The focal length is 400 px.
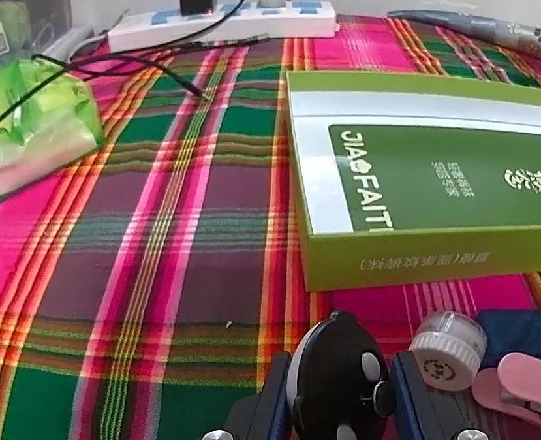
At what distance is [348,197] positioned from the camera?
20.9 centimetres

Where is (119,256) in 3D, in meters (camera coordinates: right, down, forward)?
(-0.076, 0.016, 0.191)

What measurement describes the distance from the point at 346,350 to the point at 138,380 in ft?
0.287

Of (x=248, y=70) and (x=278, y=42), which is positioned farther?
(x=278, y=42)

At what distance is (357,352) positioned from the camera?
10.7 centimetres

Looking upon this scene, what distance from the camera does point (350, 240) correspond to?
14.6 cm

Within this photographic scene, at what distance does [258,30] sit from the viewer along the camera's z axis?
40.1cm

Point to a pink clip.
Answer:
(533,393)

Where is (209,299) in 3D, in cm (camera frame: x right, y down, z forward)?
(-2.7, 3.4, 16.9)

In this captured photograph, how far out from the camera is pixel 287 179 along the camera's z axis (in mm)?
225

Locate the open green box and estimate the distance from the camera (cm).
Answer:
[471,260], 15.8 cm

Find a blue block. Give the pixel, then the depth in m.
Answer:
(529,331), 0.131 m

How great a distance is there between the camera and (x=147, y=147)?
256 millimetres

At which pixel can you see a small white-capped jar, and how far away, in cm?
(448, 358), 11.8 cm

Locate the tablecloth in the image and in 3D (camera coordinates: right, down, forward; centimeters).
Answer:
(79, 273), at (-9.7, 2.4, 18.5)

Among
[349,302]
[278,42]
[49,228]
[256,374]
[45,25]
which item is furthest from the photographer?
[45,25]

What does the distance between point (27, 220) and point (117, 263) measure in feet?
0.272

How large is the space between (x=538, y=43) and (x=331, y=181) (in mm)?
402

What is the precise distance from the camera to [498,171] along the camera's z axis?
22.4cm

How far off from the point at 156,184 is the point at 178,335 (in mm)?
103

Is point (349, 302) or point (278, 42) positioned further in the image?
point (278, 42)

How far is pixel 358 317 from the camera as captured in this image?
15.9cm
